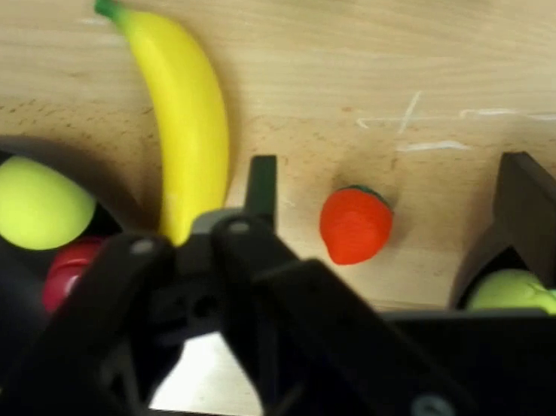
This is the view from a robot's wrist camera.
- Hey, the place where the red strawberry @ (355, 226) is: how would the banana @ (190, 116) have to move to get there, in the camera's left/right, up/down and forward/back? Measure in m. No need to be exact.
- 0.09 m right / 0.06 m down / 0.02 m forward
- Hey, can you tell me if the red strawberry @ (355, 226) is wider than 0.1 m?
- nope
